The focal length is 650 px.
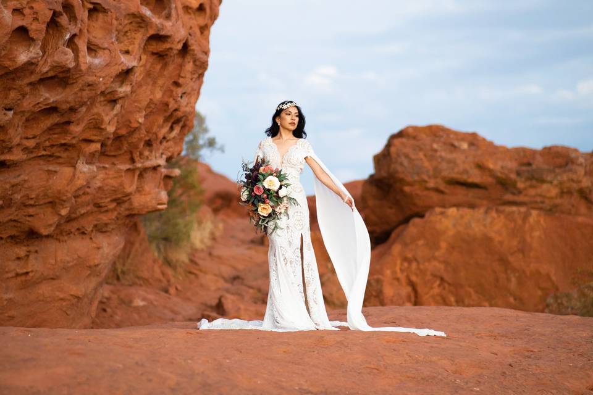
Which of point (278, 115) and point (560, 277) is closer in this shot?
point (278, 115)

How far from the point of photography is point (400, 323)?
26.9 ft

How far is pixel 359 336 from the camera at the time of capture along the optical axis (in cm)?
645

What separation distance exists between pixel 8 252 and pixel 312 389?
4.94m

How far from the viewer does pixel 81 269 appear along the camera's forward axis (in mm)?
9180

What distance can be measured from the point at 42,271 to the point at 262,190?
3.30m

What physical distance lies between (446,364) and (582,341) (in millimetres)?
2343

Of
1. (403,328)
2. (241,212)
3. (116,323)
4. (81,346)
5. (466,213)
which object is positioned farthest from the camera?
(241,212)

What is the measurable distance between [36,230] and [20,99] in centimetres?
216

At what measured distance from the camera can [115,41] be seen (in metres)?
7.39

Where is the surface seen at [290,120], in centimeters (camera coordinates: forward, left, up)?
(784, 8, 93)

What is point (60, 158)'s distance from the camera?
777 centimetres

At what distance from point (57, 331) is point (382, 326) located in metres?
3.79

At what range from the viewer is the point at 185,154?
20.7 m

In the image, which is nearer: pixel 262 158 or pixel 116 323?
pixel 262 158

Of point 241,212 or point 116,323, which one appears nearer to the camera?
point 116,323

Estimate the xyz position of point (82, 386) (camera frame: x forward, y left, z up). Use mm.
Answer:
(4121, 1353, -1193)

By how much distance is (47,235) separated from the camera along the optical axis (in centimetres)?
856

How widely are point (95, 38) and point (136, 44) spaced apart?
2.73 ft

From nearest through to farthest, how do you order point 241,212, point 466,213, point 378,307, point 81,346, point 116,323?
point 81,346 < point 378,307 < point 116,323 < point 466,213 < point 241,212

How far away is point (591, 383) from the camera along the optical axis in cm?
589

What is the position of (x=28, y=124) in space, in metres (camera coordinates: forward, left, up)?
(6.97, 2.86, 0.78)

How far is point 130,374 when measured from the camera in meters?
4.38
